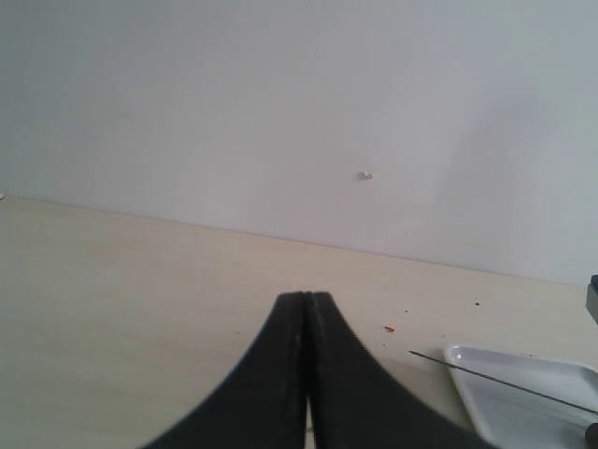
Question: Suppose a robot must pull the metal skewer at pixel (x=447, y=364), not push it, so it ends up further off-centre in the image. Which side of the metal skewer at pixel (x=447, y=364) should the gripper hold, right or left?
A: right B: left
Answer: A: right

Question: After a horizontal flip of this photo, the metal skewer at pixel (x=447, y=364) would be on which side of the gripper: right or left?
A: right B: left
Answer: B: left

